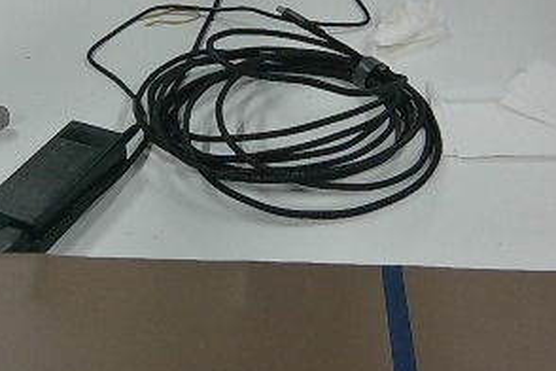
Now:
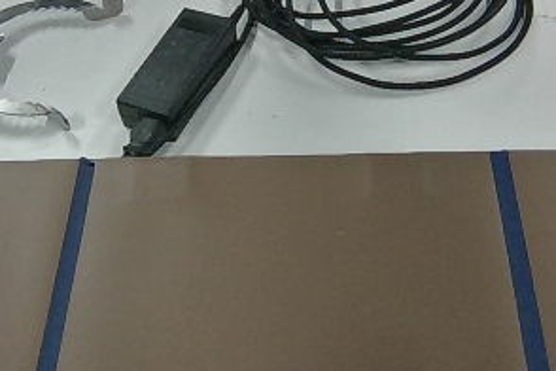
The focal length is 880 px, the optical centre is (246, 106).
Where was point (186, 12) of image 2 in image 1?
[73, 124]
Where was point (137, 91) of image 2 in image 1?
[3, 198]
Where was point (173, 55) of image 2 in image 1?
[50, 164]
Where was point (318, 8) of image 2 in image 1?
[217, 131]
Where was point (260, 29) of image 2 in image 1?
[153, 150]
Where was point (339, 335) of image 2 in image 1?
out of view
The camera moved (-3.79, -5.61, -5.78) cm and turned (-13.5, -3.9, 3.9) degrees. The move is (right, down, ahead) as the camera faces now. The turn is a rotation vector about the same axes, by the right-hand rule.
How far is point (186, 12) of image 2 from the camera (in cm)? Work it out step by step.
In image 1: (73, 124)
Lens distortion: small
With the camera's turn undone = (73, 124) rotated by (13.5, 3.9, -3.9) degrees = (126, -75)
Parallax in y = -75 - 12 = -87 px
Pixels from centre = -75 - 106 = -181 px
Depth = (focal length * move down - pixels from centre * move ahead) / parallax = (880 * (-5.61) - (-181) * (-5.78)) / (-87) = (-4936.8 - 1046.18) / (-87) = -5982.98 / (-87) = 68.8 cm
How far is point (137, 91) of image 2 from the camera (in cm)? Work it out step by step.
In image 1: (3, 198)
Lens distortion: small
With the camera's turn undone = (3, 198) rotated by (13.5, 3.9, -3.9) degrees = (66, 4)
Parallax in y = 4 - 91 = -87 px
Pixels from centre = 4 - 106 = -102 px
Depth = (focal length * move down - pixels from centre * move ahead) / parallax = (880 * (-5.61) - (-102) * (-5.78)) / (-87) = (-4936.8 - 589.56) / (-87) = -5526.36 / (-87) = 63.5 cm
